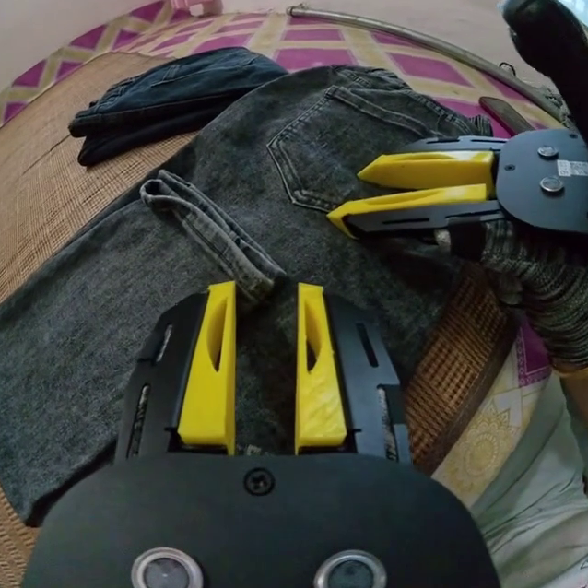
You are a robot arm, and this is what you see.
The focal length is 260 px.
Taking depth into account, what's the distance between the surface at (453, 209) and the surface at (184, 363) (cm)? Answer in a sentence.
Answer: The direct distance between the surface at (453, 209) and the surface at (184, 363) works out to 13.7 centimetres.
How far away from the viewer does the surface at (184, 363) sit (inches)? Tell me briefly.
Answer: The depth of the surface at (184, 363) is 3.1 inches.
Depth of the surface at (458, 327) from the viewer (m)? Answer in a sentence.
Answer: In camera coordinates, the surface at (458, 327) has a depth of 0.165 metres.
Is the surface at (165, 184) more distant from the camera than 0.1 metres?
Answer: yes
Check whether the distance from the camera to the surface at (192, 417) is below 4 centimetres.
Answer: no
